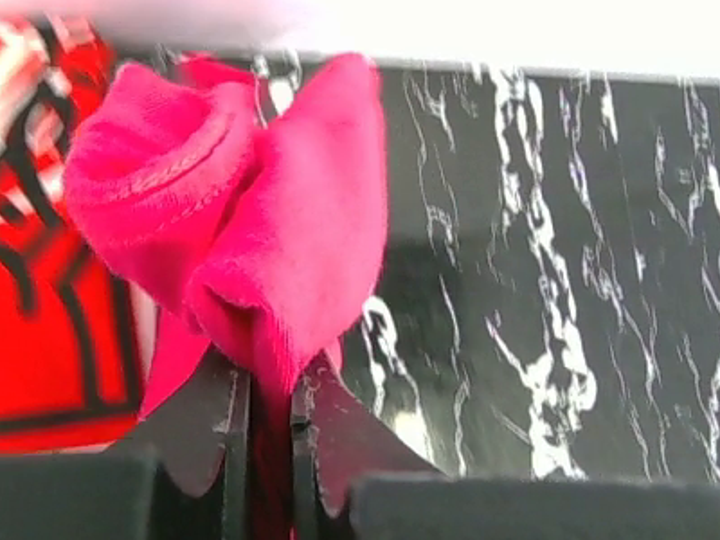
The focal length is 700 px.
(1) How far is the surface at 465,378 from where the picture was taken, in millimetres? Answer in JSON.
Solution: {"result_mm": 405}
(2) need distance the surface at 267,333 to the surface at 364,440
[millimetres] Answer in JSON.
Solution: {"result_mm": 30}
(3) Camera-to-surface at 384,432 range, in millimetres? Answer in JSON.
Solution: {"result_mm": 91}
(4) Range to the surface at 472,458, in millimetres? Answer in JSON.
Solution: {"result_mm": 400}
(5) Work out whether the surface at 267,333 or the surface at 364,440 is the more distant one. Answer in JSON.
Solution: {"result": "surface at 267,333"}
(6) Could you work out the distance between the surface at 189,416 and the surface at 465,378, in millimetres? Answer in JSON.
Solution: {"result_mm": 325}
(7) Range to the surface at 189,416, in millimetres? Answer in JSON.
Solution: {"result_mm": 94}
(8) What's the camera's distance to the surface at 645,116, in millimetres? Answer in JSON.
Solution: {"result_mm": 507}
